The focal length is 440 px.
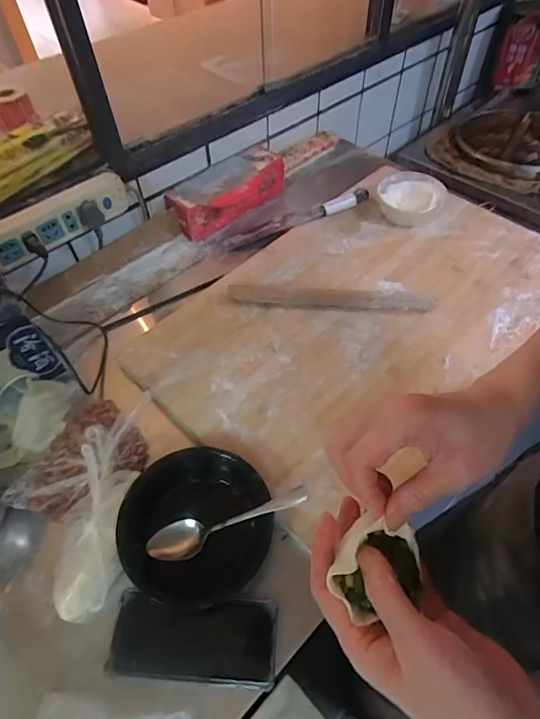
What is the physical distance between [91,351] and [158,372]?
0.454ft

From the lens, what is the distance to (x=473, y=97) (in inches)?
50.30

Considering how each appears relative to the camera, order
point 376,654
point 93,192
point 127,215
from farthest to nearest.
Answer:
point 127,215
point 93,192
point 376,654

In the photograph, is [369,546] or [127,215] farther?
[127,215]

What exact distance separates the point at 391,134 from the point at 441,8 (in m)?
0.27

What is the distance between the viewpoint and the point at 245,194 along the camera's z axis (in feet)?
2.53

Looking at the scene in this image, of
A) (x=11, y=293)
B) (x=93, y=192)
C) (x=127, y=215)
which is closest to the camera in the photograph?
(x=11, y=293)

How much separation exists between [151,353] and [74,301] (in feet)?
0.62

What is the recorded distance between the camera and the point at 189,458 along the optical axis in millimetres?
514

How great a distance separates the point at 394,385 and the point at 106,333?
0.44 metres

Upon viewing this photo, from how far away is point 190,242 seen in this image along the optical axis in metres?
0.80

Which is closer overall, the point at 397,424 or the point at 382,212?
the point at 397,424

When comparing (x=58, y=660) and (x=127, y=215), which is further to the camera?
(x=127, y=215)

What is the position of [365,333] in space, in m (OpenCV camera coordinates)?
(0.144, -0.040, 0.656)

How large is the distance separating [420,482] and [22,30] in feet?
6.65

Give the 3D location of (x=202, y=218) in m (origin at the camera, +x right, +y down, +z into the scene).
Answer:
(-0.120, -0.250, 0.776)

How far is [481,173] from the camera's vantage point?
99.2 cm

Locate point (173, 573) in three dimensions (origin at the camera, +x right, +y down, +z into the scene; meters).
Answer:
(-0.106, 0.237, 0.483)

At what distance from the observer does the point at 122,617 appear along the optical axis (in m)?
0.44

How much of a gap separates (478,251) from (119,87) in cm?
129.6

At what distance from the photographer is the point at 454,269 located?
727 millimetres

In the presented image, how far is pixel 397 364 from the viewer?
62.4 cm

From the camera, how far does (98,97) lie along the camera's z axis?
613 millimetres
